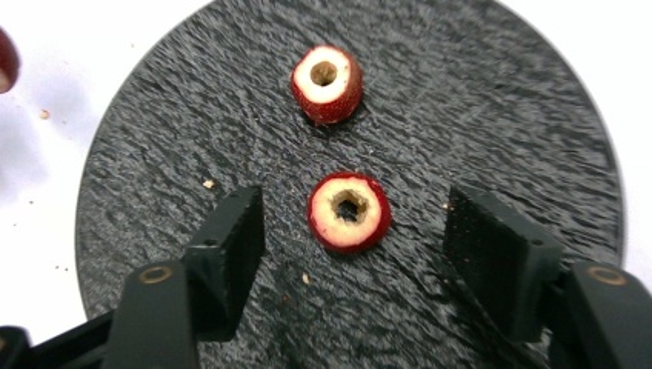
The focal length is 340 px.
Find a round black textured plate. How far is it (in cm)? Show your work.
Location: (475, 114)
Endpoints: (82, 183), (617, 183)
Size in the image = 617 - 82 = 535 px
True size: about 20.7 cm
Distance = focal length * true size / size in the image = 340 * 20.7 / 535 = 13.2 cm
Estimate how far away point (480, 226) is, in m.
0.084
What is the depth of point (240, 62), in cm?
15.9
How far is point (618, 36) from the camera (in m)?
0.150
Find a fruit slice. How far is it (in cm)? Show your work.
Location: (349, 214)
Endpoints: (308, 212), (389, 212)
Size in the image = 389 - 308 = 81 px
True size: about 2.9 cm
Distance = focal length * true size / size in the image = 340 * 2.9 / 81 = 12.2 cm
